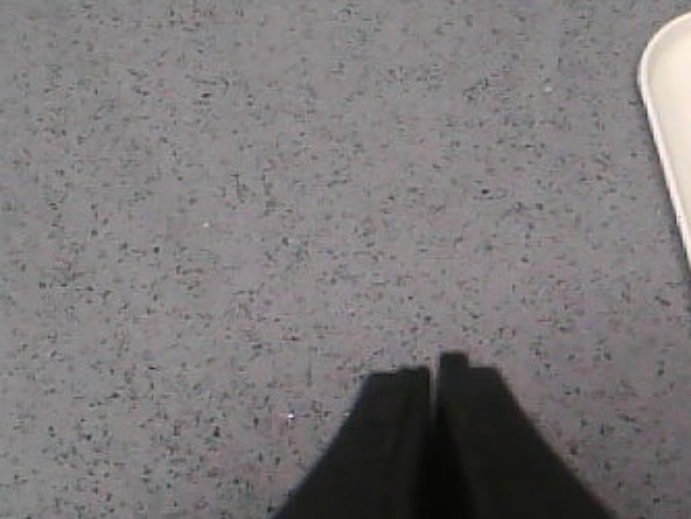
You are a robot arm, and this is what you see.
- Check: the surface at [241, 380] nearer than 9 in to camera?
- no
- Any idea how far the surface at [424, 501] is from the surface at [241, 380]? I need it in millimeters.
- 322 mm
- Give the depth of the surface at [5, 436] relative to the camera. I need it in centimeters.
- 42.6 cm
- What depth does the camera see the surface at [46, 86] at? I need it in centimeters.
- 49.5 cm
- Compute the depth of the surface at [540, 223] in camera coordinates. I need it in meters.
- 0.423 m
